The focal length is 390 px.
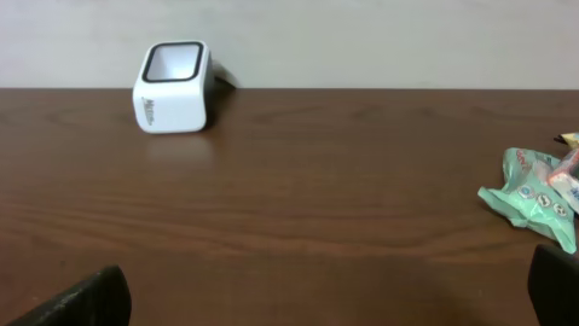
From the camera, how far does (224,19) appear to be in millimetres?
573

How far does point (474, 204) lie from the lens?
36.4 centimetres

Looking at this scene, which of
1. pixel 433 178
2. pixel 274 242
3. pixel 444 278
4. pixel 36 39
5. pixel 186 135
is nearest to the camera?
pixel 444 278

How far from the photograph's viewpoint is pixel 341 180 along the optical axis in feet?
1.347

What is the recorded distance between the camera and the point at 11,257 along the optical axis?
1.150ft

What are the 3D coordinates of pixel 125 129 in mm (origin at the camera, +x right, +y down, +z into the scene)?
(-217, -44, 535)

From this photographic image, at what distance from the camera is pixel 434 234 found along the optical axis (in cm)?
33.6

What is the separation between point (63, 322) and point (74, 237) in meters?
0.331

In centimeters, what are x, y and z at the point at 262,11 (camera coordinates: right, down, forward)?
(-3.7, -21.7, 55.7)

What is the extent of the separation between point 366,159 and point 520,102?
276 millimetres

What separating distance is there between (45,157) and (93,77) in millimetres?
223

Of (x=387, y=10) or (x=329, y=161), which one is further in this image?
(x=387, y=10)

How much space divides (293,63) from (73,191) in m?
0.338

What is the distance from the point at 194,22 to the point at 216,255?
15.19 inches

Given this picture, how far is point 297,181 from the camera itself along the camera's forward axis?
41.4cm

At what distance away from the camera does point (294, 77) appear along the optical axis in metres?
0.608

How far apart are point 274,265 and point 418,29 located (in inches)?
15.59

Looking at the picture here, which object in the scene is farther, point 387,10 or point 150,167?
point 387,10

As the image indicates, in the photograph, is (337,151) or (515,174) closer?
(515,174)

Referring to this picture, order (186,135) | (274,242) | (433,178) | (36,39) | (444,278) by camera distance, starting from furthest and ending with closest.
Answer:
(36,39) > (186,135) > (433,178) > (274,242) > (444,278)

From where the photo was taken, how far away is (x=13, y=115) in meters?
0.596

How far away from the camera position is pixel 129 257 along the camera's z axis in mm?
342

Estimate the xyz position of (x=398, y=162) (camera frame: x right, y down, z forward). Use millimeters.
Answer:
(122, -1, 431)
